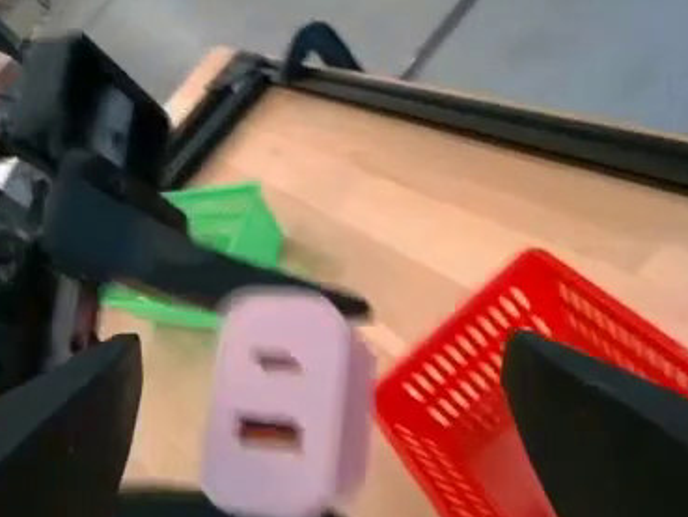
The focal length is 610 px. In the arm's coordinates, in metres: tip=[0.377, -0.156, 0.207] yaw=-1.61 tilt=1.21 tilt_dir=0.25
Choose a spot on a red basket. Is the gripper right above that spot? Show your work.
Red basket: pixel (448, 426)
Spot straight below the gripper: (356, 381)
Gap right in the image ≈ -0.053 m, ignoring height (the point only appears right of the landing spot because of the viewpoint)
Gap up in the image ≈ 0.089 m, ignoring height (the point only appears below the landing spot because of the viewpoint)
Image right, in the arm's axes = (cos(yaw), sin(yaw)) = (cos(-1.61), sin(-1.61)) = (-0.039, -0.999)
Image up, in the arm's axes = (-sin(yaw), cos(yaw)) = (0.999, -0.039)
Move = gap right × image right + gap up × image up = -0.053 × (-0.039, -0.999) + 0.089 × (0.999, -0.039) = (0.091, 0.049) m
Goal = tip + move = (0.377, -0.156) + (0.091, 0.049) = (0.468, -0.107) m
Distance to move = √(0.091² + 0.049²) = 0.103 m
Lined up (within 0.02 m)? 0.103 ≥ 0.02, so no
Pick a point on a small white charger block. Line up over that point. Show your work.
Small white charger block: pixel (295, 368)
Spot straight below the gripper: (356, 381)
Gap right in the image ≈ -0.011 m
Gap up in the image ≈ 0.005 m
Image right, in the arm's axes = (cos(yaw), sin(yaw)) = (cos(-1.61), sin(-1.61)) = (-0.039, -0.999)
Image up, in the arm's axes = (-sin(yaw), cos(yaw)) = (0.999, -0.039)
Move = gap right × image right + gap up × image up = -0.011 × (-0.039, -0.999) + 0.005 × (0.999, -0.039) = (0.005, 0.011) m
Goal = tip + move = (0.377, -0.156) + (0.005, 0.011) = (0.382, -0.145) m
Distance to move = √(0.005² + 0.011²) = 0.012 m
Lined up already (within 0.02 m)? 0.012 < 0.02, so yes
